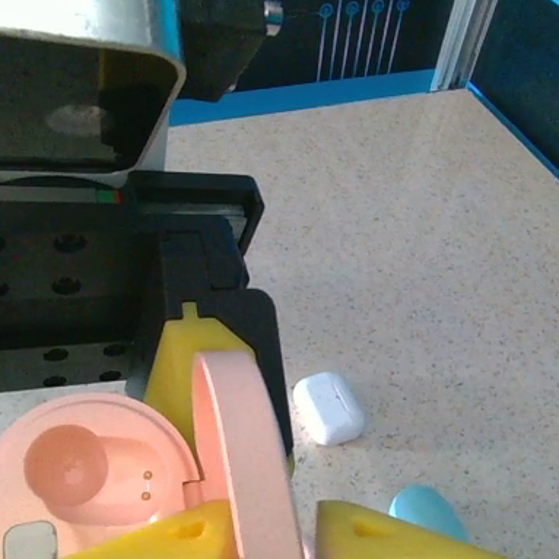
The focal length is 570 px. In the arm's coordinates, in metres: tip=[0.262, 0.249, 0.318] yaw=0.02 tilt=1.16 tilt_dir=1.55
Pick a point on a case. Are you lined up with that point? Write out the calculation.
Case: at (79, 488)
Where the gripper would land, going straight down: (277, 528)
Gap right in the image: about -0.036 m
Gap up in the image: about 0.010 m
Image right, in the arm's axes = (cos(yaw), sin(yaw)) = (cos(0.02), sin(0.02)) = (1.000, 0.020)
Image up, in the arm's axes = (-sin(yaw), cos(yaw)) = (-0.020, 1.000)
Move = gap right * image right + gap up * image up = -0.036 * (1.000, 0.020) + 0.010 * (-0.020, 1.000) = (-0.036, 0.009) m
Target = tip + move = (0.262, 0.249) + (-0.036, 0.009) = (0.226, 0.258) m
Distance to move = sqrt((-0.036)^2 + 0.009^2) = 0.037 m
Lined up (within 0.02 m)? 0.037 >= 0.02, so no
